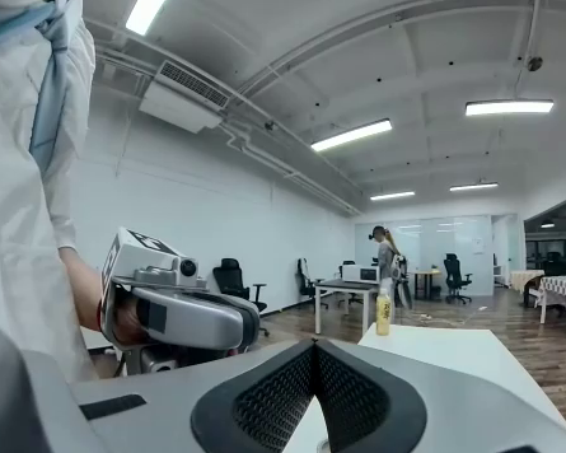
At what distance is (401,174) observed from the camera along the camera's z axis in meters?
4.393

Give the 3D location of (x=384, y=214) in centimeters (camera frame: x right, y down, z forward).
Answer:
(309.3, -41.9, 535.7)

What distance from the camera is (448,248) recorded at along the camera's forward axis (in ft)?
13.184

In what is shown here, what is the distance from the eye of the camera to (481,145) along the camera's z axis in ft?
8.994

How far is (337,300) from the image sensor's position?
13.779 feet

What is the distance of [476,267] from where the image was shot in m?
3.449

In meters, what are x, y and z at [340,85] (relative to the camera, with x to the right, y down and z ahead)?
(0.740, -2.034, 2.367)

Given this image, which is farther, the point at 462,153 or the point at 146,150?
the point at 462,153

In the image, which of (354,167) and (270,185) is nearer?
(270,185)

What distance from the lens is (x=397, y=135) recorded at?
10.616 feet

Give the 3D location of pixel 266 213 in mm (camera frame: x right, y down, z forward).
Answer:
(-301, -241, 3493)

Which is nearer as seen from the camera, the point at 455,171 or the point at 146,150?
the point at 146,150

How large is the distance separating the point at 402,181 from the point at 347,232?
2365 millimetres

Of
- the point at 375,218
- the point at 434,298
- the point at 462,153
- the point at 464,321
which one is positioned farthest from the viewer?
the point at 375,218

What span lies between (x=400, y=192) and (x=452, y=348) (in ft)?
15.493

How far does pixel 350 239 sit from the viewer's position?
595.0cm

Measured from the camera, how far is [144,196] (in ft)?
6.853

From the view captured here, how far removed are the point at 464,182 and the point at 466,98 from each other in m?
3.206

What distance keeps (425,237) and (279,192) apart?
13.831ft

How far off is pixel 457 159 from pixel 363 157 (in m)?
2.431

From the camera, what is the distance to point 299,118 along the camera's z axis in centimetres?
314.2

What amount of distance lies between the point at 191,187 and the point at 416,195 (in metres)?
5.648

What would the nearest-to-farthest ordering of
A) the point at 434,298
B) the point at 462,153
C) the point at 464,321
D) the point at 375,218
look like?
the point at 464,321 → the point at 462,153 → the point at 434,298 → the point at 375,218
